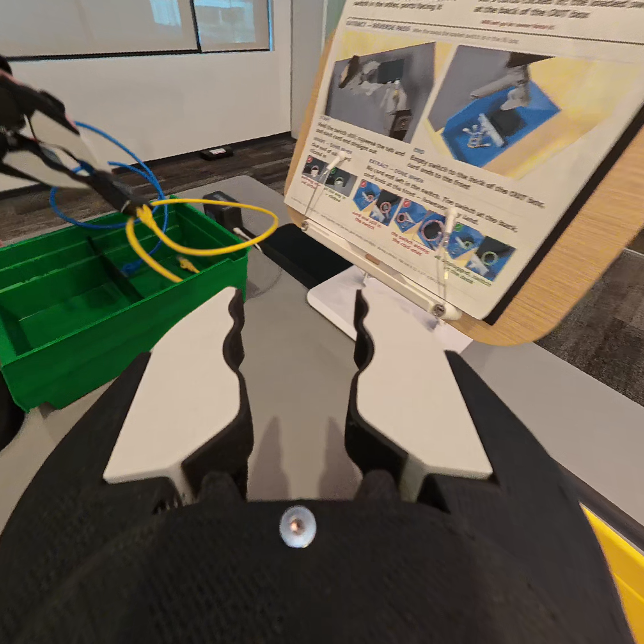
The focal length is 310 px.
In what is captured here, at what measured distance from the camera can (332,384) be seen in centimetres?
40.0

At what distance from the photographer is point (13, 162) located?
11.98 inches

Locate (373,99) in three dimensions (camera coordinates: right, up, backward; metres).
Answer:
(0.051, 0.229, -0.316)

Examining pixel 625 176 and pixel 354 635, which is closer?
pixel 354 635

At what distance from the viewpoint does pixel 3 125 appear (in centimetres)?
27.9

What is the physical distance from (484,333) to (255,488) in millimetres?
262

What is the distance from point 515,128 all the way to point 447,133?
5.3 centimetres

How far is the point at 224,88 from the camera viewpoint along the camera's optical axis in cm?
264.5

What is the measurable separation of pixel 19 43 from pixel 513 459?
3.052m

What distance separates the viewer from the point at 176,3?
2.138 meters

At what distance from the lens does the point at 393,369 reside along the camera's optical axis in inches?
3.47

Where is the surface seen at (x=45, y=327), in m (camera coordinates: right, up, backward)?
(-0.386, -0.008, -0.413)

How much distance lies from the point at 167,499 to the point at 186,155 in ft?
11.145

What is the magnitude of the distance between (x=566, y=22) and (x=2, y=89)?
0.466 m

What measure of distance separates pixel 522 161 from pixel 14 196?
10.054 feet

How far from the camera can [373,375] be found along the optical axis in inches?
3.39

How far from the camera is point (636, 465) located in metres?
0.367

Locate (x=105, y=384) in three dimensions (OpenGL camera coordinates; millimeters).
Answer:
(-264, -75, -369)

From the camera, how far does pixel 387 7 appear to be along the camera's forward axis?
291mm
